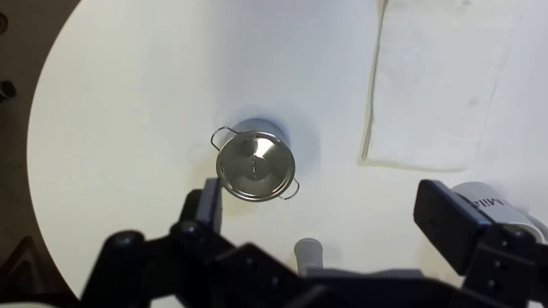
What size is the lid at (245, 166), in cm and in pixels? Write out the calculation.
Physical size ≈ 9.7 cm
Edges: (216, 166), (294, 166)
Size in the image = 294 − 216 = 78 px
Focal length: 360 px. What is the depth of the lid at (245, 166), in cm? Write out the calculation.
Distance = focal length × physical size / size in the image = 360 × 9.7 / 78 = 44.8 cm
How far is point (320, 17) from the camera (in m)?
0.429
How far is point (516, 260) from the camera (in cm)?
9.5
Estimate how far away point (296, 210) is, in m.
0.547
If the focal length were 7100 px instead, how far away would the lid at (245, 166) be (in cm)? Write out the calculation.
Distance = focal length × physical size / size in the image = 7100 × 9.7 / 78 = 882.9 cm
